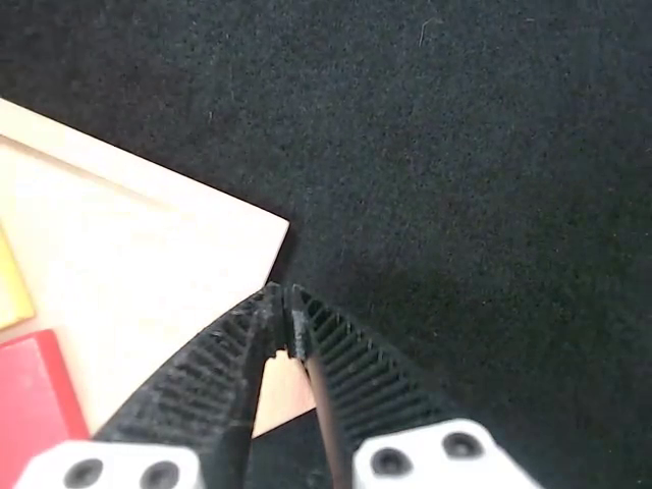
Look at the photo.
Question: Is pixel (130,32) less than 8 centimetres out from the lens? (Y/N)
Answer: N

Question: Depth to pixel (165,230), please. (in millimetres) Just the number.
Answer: 147

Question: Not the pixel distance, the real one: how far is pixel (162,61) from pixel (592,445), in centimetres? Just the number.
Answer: 19.1

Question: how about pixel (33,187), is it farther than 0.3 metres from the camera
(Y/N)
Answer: N

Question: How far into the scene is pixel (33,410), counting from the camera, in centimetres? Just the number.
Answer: 13.7

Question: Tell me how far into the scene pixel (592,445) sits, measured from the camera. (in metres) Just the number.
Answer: 0.154

